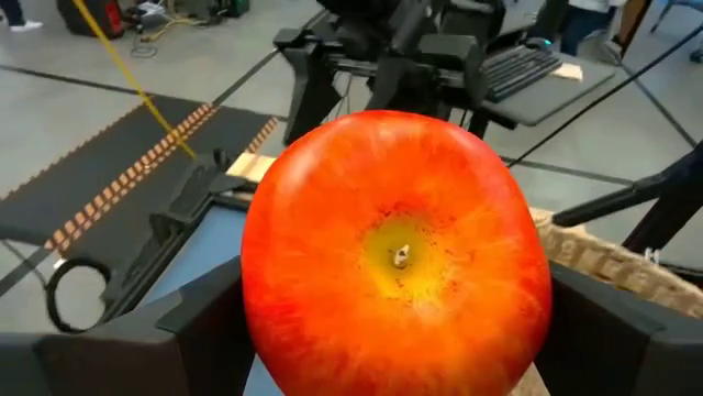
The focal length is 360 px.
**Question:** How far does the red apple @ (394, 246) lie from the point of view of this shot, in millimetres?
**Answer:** Roughly 75 mm

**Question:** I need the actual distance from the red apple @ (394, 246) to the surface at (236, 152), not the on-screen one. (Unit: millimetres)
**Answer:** Roughly 2382 mm

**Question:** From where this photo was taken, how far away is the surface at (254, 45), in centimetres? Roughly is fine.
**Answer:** Roughly 368 cm

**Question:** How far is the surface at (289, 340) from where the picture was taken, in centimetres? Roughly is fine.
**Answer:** Roughly 7 cm

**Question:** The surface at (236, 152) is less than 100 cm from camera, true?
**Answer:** No

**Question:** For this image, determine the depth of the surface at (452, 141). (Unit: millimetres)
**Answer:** Roughly 79 mm

